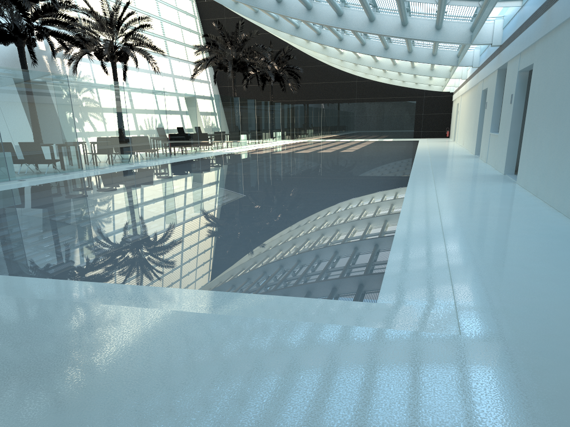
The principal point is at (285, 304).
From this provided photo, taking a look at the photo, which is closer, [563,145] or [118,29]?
[563,145]

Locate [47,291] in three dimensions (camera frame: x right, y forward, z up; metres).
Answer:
(-1.96, 3.99, 0.10)

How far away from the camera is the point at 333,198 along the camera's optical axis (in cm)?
881

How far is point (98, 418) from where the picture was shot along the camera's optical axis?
2.20 m

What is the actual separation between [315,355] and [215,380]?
0.60 meters

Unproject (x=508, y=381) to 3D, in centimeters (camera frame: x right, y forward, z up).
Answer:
(113, 245, -39)

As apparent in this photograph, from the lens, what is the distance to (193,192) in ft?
32.6

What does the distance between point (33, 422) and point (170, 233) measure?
14.0ft

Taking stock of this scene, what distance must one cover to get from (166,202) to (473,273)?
239 inches

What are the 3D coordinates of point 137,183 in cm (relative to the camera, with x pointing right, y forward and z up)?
(-354, 1168, 290)

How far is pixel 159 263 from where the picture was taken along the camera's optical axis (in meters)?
4.81

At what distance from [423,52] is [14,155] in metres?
15.6

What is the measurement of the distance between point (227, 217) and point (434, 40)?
34.7 ft

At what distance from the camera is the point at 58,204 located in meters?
8.67

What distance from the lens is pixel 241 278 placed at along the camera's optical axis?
170 inches

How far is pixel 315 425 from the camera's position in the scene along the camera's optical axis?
83.4 inches

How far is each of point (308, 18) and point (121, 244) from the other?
12248 millimetres

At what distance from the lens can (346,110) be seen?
3716cm

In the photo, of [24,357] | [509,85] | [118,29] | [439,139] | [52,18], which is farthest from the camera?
[439,139]

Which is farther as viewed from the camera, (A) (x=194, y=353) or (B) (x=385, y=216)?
(B) (x=385, y=216)

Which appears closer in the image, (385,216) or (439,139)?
(385,216)

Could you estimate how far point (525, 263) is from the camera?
14.6 ft

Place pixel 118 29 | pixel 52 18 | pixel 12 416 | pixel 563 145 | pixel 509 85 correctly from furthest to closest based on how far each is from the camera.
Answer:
pixel 118 29
pixel 52 18
pixel 509 85
pixel 563 145
pixel 12 416
